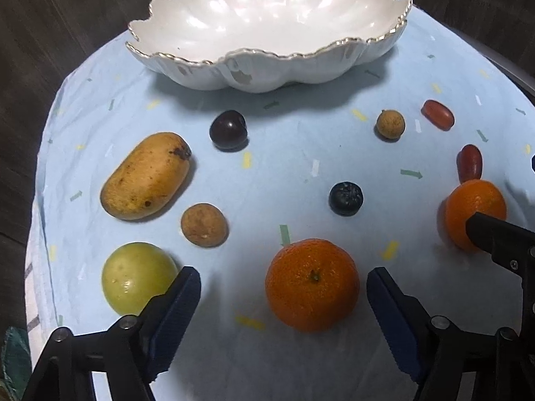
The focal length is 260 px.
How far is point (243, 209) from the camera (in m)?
0.165
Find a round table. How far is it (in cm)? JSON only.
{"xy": [244, 380], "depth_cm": 11.9}
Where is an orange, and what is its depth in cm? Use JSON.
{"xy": [312, 284], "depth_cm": 10.8}
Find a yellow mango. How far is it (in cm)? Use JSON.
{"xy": [146, 176], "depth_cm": 14.7}
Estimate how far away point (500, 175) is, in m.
0.157
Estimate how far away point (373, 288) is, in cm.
10.5
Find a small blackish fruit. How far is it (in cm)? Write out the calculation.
Pixel: (345, 198)
Opposite edges: (328, 199), (363, 199)
Apparent size = 363 - 328 = 35 px
Real size ≈ 2.2 cm
Depth = focal length · real size / apparent size = 260 · 2.2 / 35 = 16.3 cm
